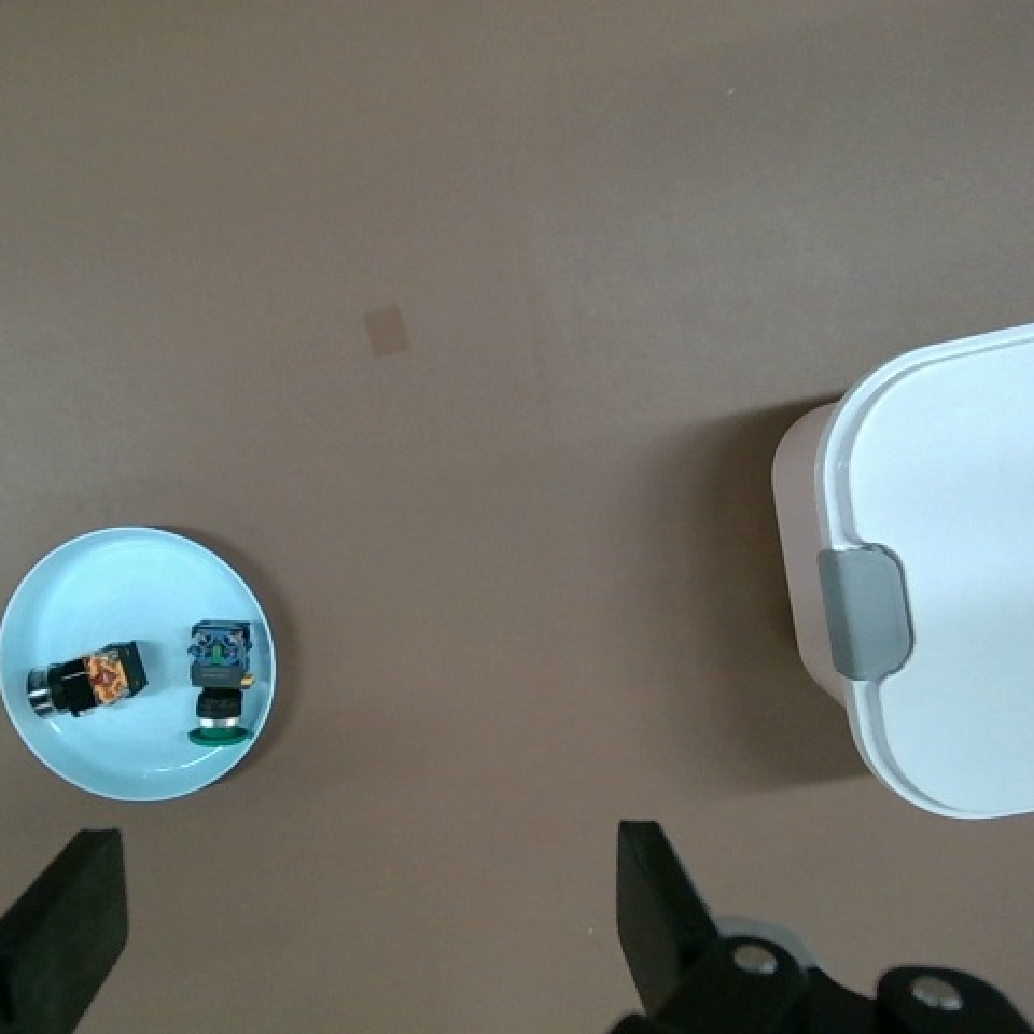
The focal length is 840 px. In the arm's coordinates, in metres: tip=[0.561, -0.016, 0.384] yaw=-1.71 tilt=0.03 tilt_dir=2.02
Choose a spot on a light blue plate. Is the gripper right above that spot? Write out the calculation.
Light blue plate: at (117, 582)
Going straight down, the gripper lands at: (429, 557)
Offset right in the picture ≈ -0.209 m
Offset up in the picture ≈ -0.014 m
Picture right, in the arm's axes = (cos(yaw), sin(yaw)) = (cos(-1.71), sin(-1.71)) = (-0.139, -0.990)
Picture up, in the arm's axes = (-sin(yaw), cos(yaw)) = (0.990, -0.139)
Move = offset right × picture right + offset up × picture up = -0.209 × (-0.139, -0.990) + (-0.014) × (0.990, -0.139) = (0.015, 0.209) m
Goal = tip + move = (0.561, -0.016) + (0.015, 0.209) = (0.576, 0.193) m
Length of the move = √(0.015² + 0.209²) = 0.210 m
Lined up (within 0.02 m)? 0.210 ≥ 0.02, so no
